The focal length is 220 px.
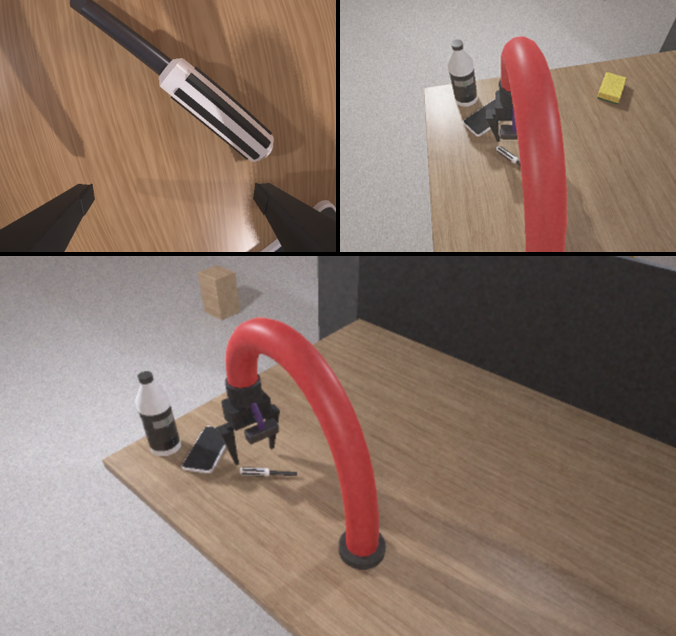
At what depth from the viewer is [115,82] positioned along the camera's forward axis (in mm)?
113

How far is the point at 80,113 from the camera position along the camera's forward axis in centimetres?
11.7

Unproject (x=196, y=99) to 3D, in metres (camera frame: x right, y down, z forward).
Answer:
(0.012, -0.011, 0.096)

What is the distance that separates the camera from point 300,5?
9.9 centimetres

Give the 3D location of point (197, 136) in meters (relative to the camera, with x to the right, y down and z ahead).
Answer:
(0.016, 0.005, 0.117)

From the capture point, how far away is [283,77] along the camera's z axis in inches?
4.27

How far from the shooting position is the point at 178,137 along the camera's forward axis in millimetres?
117

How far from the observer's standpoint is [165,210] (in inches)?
4.98

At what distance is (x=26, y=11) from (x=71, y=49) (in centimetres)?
4.5

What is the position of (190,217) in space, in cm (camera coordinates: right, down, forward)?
(1.3, 5.5, 12.7)

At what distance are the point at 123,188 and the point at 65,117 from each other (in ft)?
0.171

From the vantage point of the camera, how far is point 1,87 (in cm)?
11.6

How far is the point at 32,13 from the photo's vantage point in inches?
4.17

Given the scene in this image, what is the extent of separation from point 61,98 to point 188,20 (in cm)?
8.1

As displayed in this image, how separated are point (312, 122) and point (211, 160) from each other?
0.211ft

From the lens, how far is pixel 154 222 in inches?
5.06
